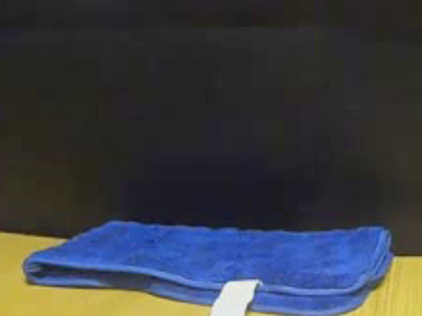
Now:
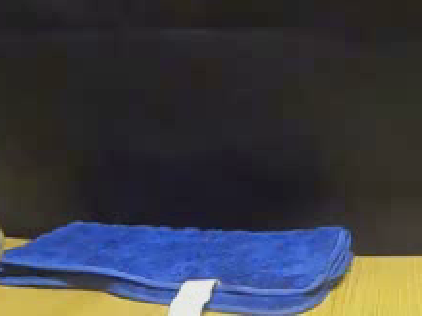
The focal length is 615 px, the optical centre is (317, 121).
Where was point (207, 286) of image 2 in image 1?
[249, 286]
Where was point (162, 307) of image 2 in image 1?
[204, 308]
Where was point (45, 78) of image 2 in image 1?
[83, 76]
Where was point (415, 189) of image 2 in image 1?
out of view
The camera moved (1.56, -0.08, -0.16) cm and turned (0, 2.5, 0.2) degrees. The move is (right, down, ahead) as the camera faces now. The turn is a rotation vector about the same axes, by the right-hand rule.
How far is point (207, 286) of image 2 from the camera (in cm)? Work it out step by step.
Same point in image 1: (249, 286)
Lens distortion: too large to triangulate
Depth: about 54.2 cm
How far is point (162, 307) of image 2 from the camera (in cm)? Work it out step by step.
Same point in image 1: (204, 308)
Lens distortion: too large to triangulate
Depth: about 52.6 cm
